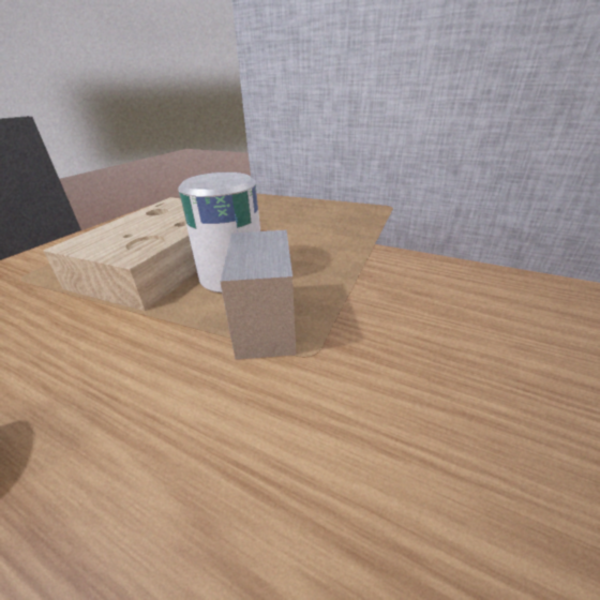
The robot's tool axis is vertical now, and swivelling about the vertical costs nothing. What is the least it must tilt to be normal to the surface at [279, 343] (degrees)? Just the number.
90
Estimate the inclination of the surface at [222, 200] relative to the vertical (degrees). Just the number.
1
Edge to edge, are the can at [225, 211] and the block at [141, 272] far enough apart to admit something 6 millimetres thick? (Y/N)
Y
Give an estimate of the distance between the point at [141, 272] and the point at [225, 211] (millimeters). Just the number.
102
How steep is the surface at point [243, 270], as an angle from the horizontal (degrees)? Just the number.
0
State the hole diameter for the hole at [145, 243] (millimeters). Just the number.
40
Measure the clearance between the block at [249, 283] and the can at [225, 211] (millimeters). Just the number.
14
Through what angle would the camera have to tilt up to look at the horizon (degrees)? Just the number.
34
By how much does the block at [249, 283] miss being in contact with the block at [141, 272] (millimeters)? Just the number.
83
